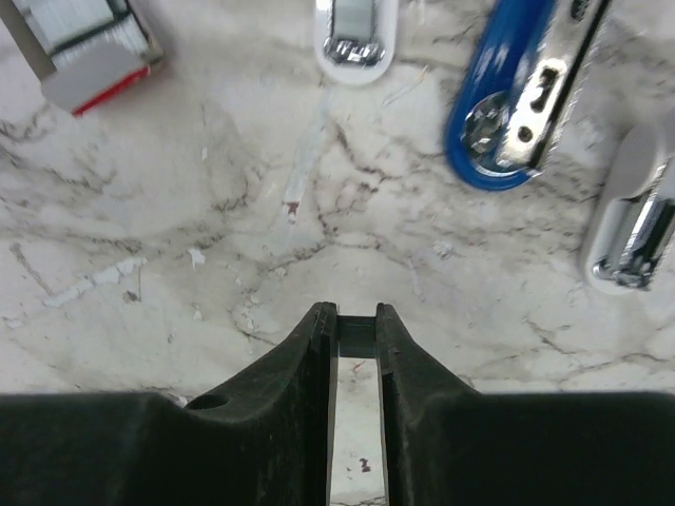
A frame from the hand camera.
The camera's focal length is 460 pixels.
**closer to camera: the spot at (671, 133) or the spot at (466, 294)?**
The closer one is the spot at (671, 133).

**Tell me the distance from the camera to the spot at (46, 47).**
Estimated at 163 mm.

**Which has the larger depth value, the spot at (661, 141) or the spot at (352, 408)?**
The spot at (352, 408) is the farther one.

